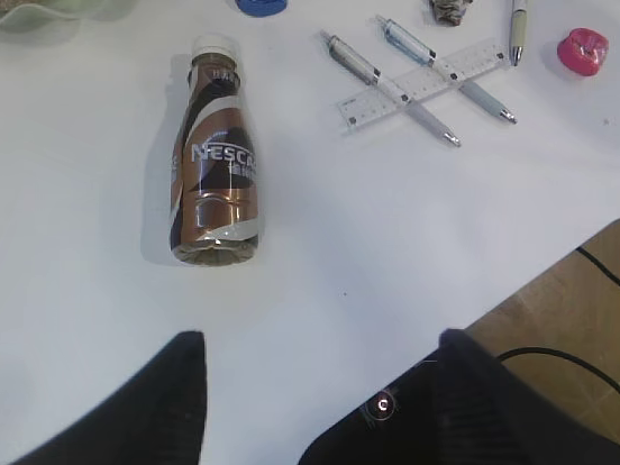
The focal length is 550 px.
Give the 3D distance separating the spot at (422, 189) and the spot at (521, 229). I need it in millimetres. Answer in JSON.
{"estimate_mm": 86}
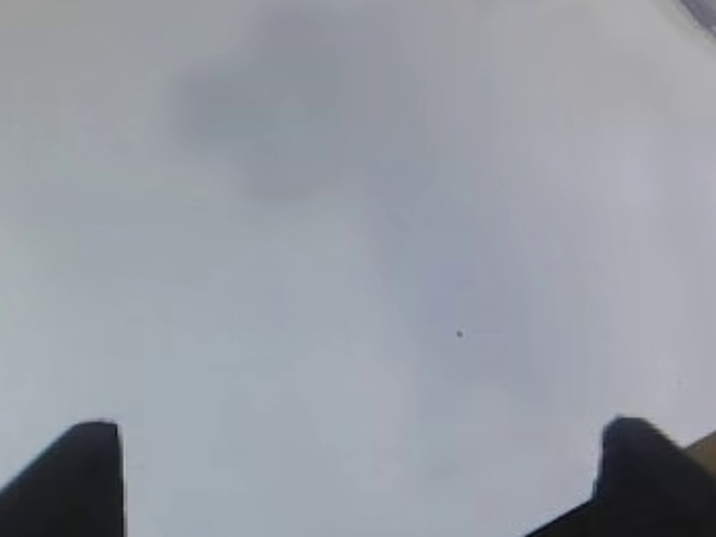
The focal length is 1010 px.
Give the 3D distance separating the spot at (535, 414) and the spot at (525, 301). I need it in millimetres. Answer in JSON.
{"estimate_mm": 39}
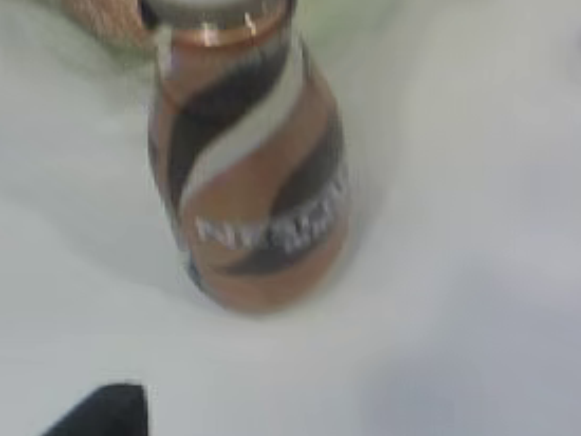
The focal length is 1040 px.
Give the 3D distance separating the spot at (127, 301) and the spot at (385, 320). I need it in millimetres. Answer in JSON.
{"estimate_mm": 88}
